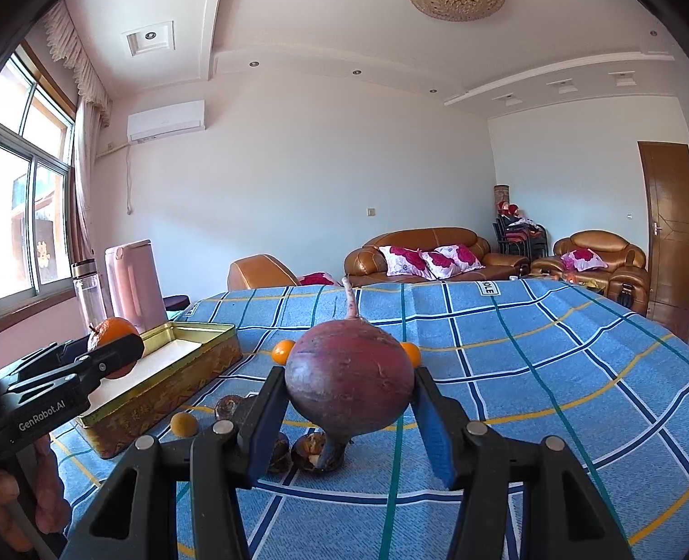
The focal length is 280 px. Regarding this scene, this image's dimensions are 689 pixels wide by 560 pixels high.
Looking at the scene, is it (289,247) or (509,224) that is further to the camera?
(509,224)

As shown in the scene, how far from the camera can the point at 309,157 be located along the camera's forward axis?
2.72 metres

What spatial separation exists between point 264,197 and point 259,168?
0.991ft

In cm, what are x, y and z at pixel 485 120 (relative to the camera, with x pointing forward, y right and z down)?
(381.0, 239.6, -280.9)

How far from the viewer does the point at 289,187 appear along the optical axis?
2.67 metres

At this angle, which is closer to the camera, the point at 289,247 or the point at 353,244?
the point at 289,247

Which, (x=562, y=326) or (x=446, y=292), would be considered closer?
(x=562, y=326)

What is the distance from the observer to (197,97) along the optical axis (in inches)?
82.37

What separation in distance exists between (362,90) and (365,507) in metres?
3.69

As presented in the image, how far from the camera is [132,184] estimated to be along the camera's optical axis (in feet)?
6.45

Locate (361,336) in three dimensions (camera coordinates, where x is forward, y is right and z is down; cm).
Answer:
(10.2, 0.6, 2.1)

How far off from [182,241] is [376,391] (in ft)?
8.87

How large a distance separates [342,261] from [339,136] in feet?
4.67

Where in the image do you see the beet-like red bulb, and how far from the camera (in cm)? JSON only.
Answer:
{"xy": [349, 383], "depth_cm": 9.0}

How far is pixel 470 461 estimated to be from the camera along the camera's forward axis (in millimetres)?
57

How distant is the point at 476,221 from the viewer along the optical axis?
3.83m

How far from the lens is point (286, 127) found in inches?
100.86

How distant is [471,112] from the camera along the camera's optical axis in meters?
3.60
